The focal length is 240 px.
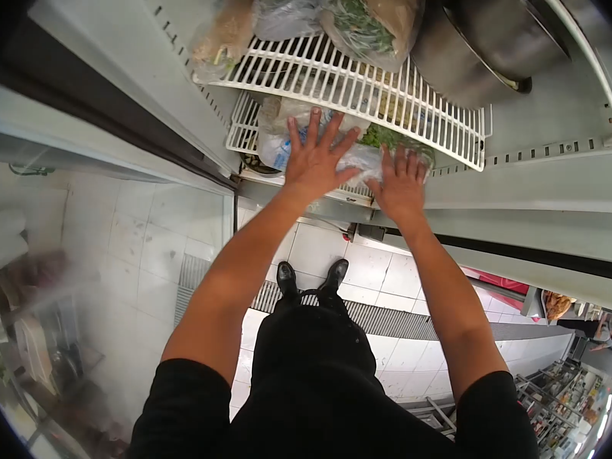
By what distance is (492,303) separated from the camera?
5.325ft

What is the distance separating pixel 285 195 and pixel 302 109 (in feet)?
0.496

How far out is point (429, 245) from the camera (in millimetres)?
355

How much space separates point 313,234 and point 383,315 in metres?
0.745

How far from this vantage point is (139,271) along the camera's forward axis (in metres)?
1.238

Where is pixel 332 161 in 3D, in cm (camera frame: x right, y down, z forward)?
(4.8, -12.2, 40.6)

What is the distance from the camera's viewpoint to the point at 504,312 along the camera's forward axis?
5.388 feet

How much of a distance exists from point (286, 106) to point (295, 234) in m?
0.993

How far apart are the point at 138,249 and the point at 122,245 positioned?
0.476 ft

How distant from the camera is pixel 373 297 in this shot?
4.625 feet

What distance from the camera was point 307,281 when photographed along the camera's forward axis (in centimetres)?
131.8

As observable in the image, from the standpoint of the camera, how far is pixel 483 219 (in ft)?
1.210

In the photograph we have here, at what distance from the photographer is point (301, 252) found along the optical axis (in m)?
1.318

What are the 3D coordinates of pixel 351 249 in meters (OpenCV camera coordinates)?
(0.270, 0.116, 1.369)

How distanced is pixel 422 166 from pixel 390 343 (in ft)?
4.728

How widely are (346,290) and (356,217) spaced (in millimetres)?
624

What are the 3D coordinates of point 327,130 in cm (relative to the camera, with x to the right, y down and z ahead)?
(3.7, -17.4, 38.8)

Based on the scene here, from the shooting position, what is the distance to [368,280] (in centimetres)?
138.8
